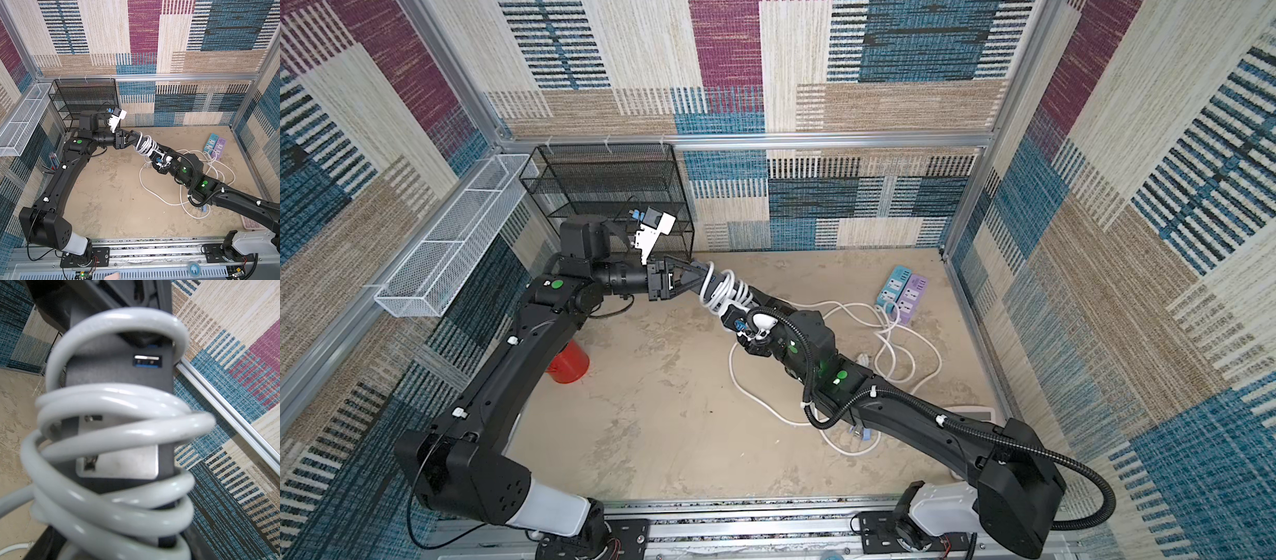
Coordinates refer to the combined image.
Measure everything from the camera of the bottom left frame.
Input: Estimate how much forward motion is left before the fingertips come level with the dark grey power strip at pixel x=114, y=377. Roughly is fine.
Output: Looks like 2 cm.
